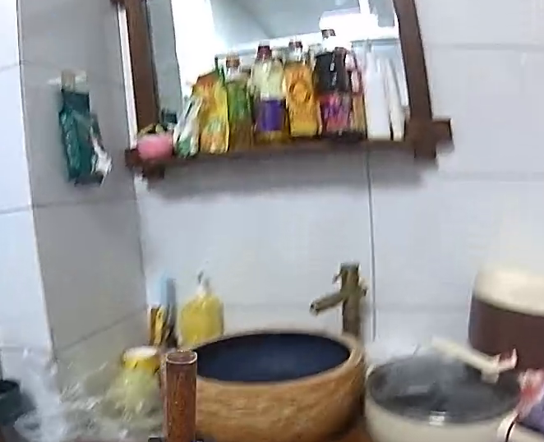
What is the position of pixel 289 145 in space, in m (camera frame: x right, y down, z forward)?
(0.041, -0.165, 1.094)

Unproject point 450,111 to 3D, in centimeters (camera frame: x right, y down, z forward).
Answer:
(41.0, -26.0, 108.9)

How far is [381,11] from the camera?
43.91 inches

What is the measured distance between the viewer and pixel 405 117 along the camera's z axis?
108.3 cm

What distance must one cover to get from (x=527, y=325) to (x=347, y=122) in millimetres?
526

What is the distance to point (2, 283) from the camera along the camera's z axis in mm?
938

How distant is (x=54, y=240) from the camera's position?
963 millimetres

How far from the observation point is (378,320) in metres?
1.16

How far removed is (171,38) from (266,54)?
0.977ft

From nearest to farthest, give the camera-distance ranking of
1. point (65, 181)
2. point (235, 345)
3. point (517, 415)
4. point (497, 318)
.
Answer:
1. point (517, 415)
2. point (497, 318)
3. point (65, 181)
4. point (235, 345)

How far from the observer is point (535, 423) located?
0.67m

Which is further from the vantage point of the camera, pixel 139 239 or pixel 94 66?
pixel 139 239

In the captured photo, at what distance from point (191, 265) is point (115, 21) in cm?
68.9

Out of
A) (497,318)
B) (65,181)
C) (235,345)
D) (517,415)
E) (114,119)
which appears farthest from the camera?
(114,119)

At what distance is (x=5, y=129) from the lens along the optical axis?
906mm

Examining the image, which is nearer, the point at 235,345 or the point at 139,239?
the point at 235,345

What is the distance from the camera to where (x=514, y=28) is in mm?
1031

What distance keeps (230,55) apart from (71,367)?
0.81 m

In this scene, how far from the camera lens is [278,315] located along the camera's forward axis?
1.22 m

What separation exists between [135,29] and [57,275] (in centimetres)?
67.9

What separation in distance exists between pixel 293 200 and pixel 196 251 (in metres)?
0.28

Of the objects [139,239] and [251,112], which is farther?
[139,239]

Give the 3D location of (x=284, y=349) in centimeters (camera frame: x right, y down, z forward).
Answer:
(3.1, 28.2, 109.9)
